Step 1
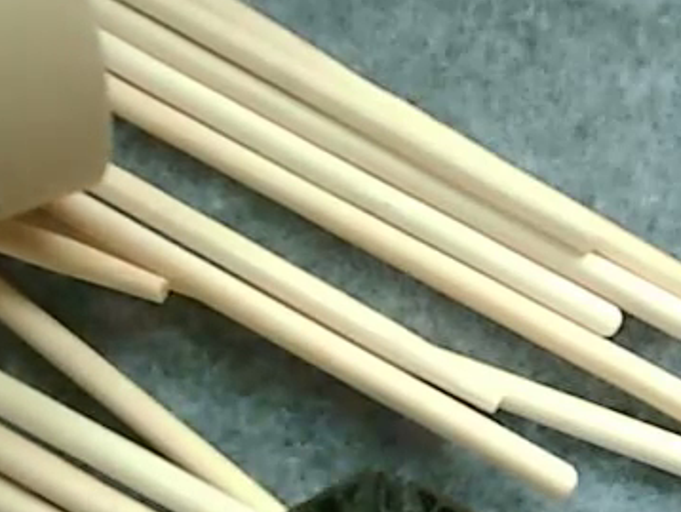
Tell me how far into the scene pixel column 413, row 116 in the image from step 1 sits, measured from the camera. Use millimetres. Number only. 141
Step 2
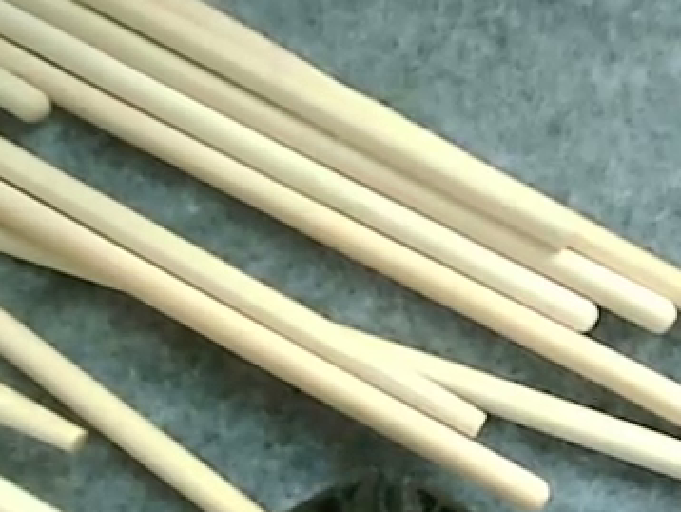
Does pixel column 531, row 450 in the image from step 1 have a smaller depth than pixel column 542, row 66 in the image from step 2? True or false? true
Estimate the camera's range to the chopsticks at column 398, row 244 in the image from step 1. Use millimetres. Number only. 138
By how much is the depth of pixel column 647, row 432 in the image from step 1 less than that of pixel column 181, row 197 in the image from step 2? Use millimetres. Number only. 22
